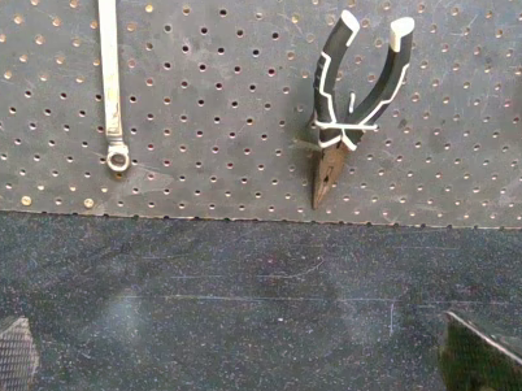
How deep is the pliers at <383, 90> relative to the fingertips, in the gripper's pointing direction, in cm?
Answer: The fingertips would come level with the pliers at <383, 90> after a forward move of 21.4cm.
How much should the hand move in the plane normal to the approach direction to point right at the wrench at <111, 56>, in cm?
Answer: In the gripper frame, pointing the fingers straight at the wrench at <111, 56> calls for a shift of 10.0cm left and 2.1cm up.
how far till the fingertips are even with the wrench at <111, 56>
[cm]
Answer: The along-axis distance from the fingertips to the wrench at <111, 56> works out to 24.0cm.
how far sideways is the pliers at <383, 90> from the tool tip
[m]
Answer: The side-to-side move that centers the gripper on the pliers at <383, 90> is 0.091m right.
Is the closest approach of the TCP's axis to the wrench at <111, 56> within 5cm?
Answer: no
